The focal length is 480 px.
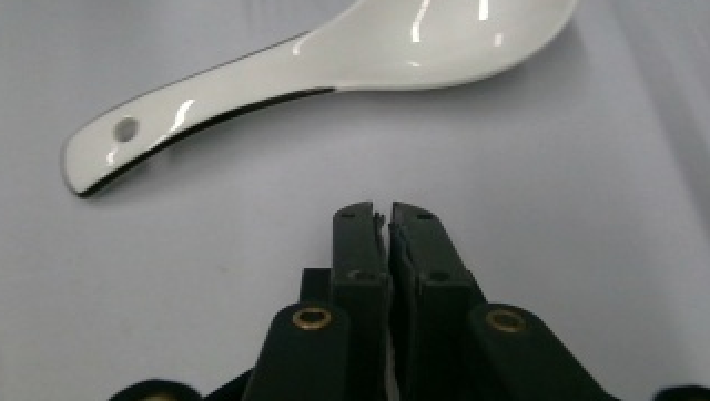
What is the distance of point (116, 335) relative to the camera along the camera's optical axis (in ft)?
0.34

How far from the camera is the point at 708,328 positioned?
112mm

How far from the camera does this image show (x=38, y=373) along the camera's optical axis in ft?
0.33

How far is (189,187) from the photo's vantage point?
0.383 ft

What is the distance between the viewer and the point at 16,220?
0.365ft

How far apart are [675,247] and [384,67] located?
8.3 centimetres

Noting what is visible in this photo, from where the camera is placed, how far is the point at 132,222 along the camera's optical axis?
113 millimetres

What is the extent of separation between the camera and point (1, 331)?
103mm

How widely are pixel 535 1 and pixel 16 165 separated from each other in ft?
0.44

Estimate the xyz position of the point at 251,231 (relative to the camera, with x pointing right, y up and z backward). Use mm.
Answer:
(-25, -7, -114)

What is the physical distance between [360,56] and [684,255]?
0.09 meters

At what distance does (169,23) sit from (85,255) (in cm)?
6.8

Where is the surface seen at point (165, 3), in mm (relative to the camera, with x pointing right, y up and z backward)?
(-54, 56, -135)

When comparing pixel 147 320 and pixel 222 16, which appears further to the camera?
pixel 222 16

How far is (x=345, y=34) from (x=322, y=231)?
0.05 meters

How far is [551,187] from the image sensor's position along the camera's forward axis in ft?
0.40

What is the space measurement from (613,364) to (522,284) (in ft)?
0.08

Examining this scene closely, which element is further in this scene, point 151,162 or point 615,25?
point 615,25

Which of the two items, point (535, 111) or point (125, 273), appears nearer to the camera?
point (125, 273)

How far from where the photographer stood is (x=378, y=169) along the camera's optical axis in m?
0.12

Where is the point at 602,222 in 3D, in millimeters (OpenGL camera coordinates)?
(60, -5, -120)
